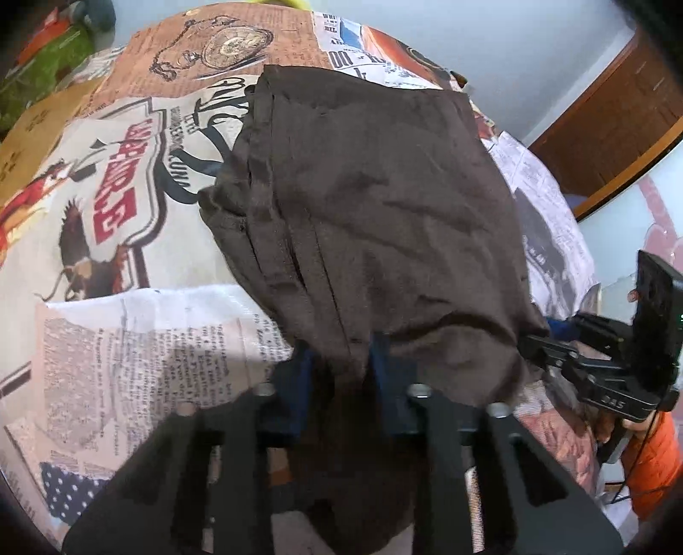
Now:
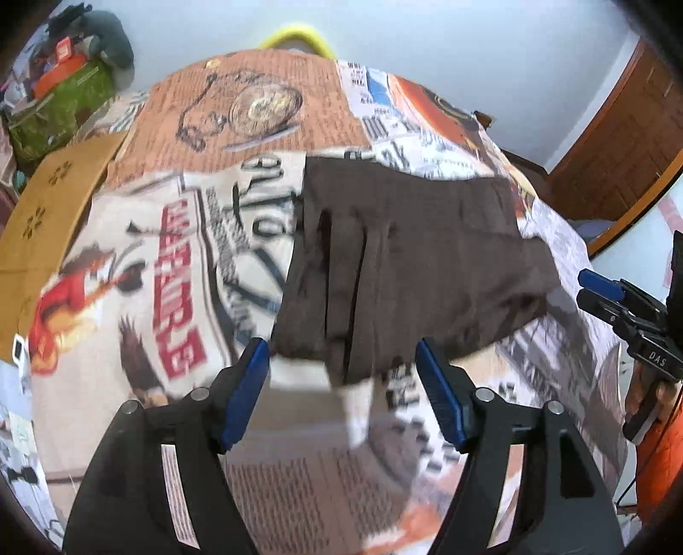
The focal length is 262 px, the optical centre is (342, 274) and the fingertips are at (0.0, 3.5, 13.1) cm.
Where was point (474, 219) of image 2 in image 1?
[430, 119]
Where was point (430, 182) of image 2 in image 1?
[386, 86]
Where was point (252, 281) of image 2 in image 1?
[198, 151]
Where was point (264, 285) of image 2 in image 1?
[208, 153]
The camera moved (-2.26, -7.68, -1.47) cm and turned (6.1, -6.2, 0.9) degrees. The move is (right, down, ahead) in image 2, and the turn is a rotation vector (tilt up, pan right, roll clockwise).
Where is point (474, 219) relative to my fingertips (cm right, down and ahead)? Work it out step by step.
Same point in image 1: (430, 119)
Lens distortion: too large to triangulate
Depth ~ 23.5 cm
Right of the camera ~ 13.4 cm
Down from the camera ~ -5.6 cm
From the fingertips = (right, down, depth) - fingertips = (13.4, -5.6, 23.5) - (0.0, 3.5, 13.1) = (13.4, -9.1, 10.4) cm
Would closing now pinch that exact spot? no
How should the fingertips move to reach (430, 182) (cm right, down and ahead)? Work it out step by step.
Same point in image 1: (386, 86)
Lens distortion: too large to triangulate
Depth ~ 24.7 cm
Right of the camera ~ 9.2 cm
Down from the camera ~ -9.6 cm
From the fingertips = (right, down, depth) - fingertips = (9.2, -9.6, 24.7) - (0.0, 3.5, 13.1) = (9.2, -13.1, 11.6) cm
Would closing now pinch that exact spot? no
